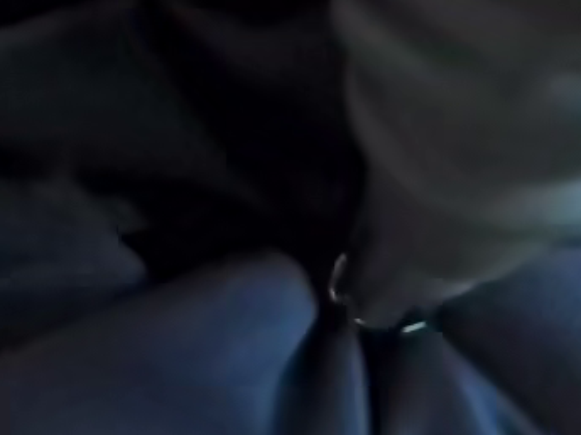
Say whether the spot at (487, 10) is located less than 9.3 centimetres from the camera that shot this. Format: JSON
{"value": true}

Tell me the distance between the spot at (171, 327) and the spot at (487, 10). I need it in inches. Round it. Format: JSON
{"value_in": 2}

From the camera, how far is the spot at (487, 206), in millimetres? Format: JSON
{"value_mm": 85}

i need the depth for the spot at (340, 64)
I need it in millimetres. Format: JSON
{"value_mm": 78}

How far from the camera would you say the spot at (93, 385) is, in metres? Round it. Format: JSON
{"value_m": 0.06}

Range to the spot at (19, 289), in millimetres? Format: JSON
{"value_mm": 67}

